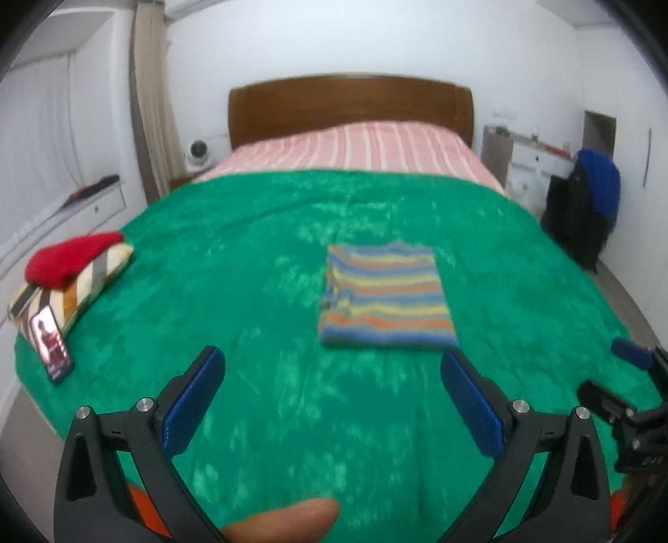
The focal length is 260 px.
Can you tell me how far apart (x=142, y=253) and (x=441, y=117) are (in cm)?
195.4

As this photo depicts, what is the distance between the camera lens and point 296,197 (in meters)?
0.81

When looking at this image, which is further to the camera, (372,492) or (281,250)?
(281,250)

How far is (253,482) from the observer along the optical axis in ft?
0.63

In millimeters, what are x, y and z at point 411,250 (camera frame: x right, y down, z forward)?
(172, -57, 534)

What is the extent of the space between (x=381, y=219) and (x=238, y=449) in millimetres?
608

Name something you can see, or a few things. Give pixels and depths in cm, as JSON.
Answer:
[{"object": "folded striped garment", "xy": [386, 299], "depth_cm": 40.6}]

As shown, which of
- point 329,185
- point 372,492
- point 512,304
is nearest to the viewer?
point 372,492

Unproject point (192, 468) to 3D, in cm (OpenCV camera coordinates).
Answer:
(-15.2, 20.9, 19.4)

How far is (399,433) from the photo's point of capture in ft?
0.77

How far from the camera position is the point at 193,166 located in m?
1.83

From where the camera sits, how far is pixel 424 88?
1.40 meters

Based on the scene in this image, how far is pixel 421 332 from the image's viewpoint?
340mm

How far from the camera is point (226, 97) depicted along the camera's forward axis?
5.296 feet

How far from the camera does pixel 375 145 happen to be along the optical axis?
135.6cm

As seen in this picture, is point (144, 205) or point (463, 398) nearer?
point (463, 398)

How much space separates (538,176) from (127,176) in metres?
3.22

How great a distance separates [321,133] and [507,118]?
155.9 cm
